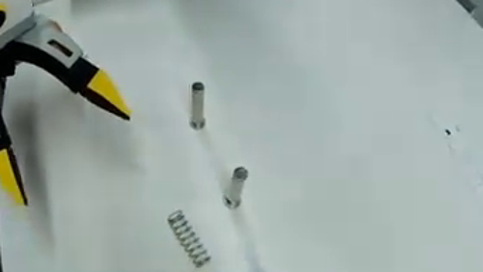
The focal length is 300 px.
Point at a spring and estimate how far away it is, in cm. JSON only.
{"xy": [182, 229], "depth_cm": 25.8}
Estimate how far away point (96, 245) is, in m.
0.252
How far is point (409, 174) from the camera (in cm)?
29.3
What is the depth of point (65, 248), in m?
0.249
